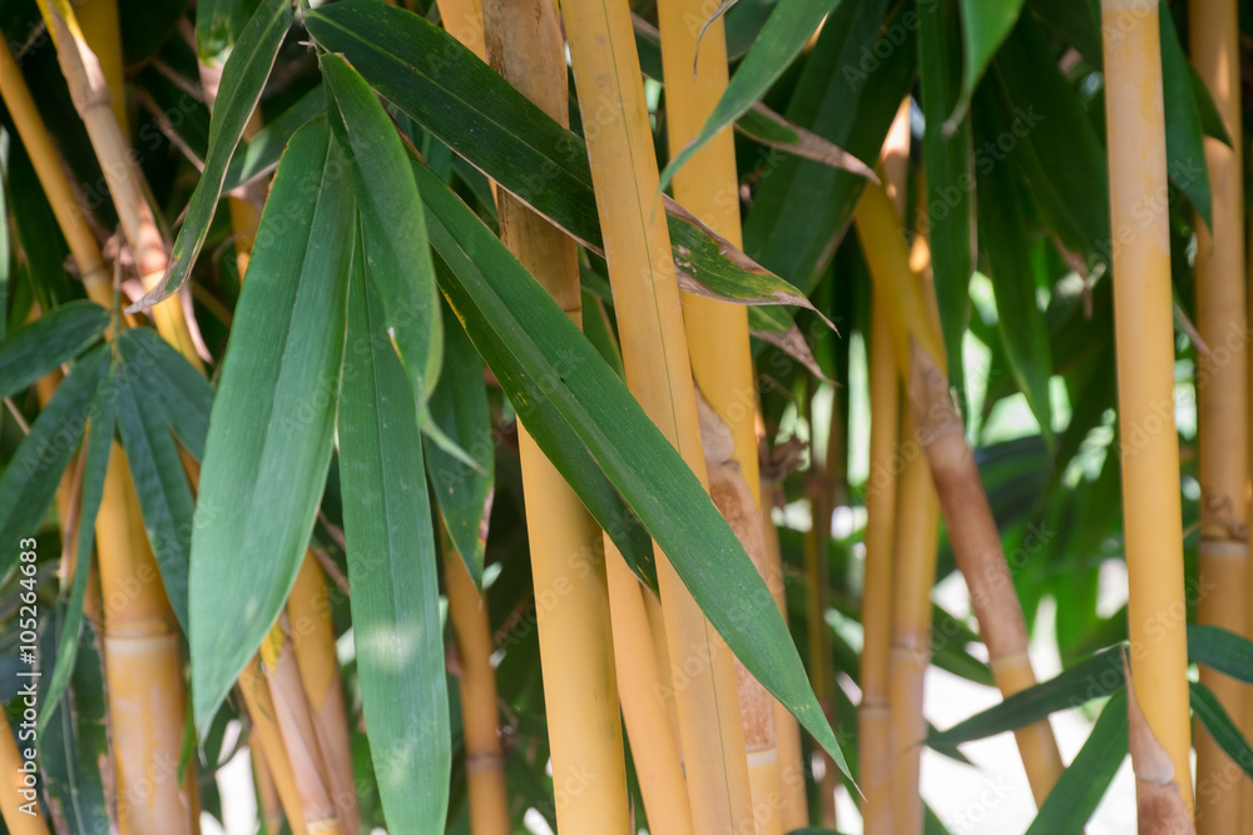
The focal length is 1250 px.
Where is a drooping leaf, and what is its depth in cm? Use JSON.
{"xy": [620, 446], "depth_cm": 46.6}
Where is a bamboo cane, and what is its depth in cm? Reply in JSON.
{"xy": [956, 476], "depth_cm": 79.8}
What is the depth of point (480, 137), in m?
0.493
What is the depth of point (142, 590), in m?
0.764
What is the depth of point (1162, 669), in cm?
58.4
